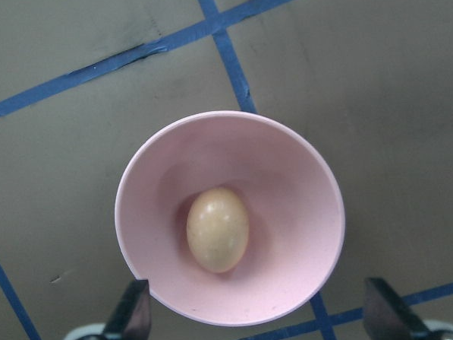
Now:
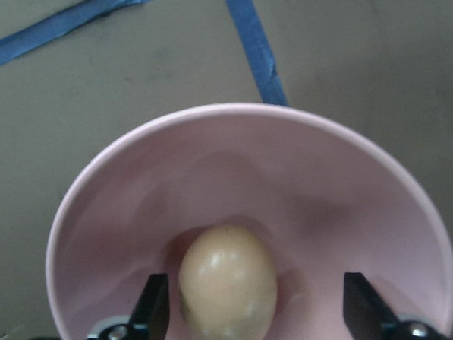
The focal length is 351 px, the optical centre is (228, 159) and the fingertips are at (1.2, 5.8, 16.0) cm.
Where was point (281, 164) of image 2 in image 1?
[251, 150]
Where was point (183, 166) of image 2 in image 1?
[191, 152]
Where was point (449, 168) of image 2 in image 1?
[357, 155]
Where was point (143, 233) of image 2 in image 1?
[165, 196]
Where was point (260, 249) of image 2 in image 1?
[238, 201]
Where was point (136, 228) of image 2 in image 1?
[162, 192]
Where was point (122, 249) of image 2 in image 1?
[153, 205]
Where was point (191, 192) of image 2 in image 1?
[196, 169]
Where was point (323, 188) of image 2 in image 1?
[277, 165]
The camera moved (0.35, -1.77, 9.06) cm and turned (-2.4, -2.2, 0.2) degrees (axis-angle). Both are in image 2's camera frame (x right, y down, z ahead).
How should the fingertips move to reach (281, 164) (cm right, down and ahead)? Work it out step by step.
In image 1: (251, 150)
Lens distortion: small
With the camera's turn undone = (251, 150) rotated by (2.4, 2.2, -0.2) degrees = (265, 135)
Disparity in y = 135 - 164 = -29 px
Pixels from centre = 135 - 159 = -24 px
Depth = (focal length * move down - pixels from centre * move ahead) / disparity = (351 * (-1.77) - (-24) * 9.06) / (-29) = (-621.27 - (-217.44)) / (-29) = -403.83 / (-29) = 13.9 cm
Right of the camera = (x - centre x) * depth / focal length = (281 - 228) * 13.9 / 351 = 2.1 cm
Down from the camera = (y - centre y) * depth / focal length = (164 - 159) * 13.9 / 351 = 0.2 cm
Offset = (right, down, depth) - fingertips = (2.1, 0.2, 13.9) - (1.2, 5.8, 16.0) = (0.9, -5.6, -2.1) cm
Is that point where the fingertips would close? no
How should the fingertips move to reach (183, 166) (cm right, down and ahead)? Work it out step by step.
In image 1: (191, 152)
Lens distortion: small
With the camera's turn undone = (191, 152) rotated by (2.4, 2.2, -0.2) degrees = (204, 137)
Disparity in y = 137 - 166 = -29 px
Pixels from centre = 137 - 159 = -22 px
Depth = (focal length * move down - pixels from centre * move ahead) / disparity = (351 * (-1.77) - (-22) * 9.06) / (-29) = (-621.27 - (-199.32)) / (-29) = -421.95 / (-29) = 14.5 cm
Right of the camera = (x - centre x) * depth / focal length = (183 - 228) * 14.5 / 351 = -1.9 cm
Down from the camera = (y - centre y) * depth / focal length = (166 - 159) * 14.5 / 351 = 0.3 cm
Offset = (right, down, depth) - fingertips = (-1.9, 0.3, 14.5) - (1.2, 5.8, 16.0) = (-3.1, -5.5, -1.5) cm
Is that point where the fingertips would close? no
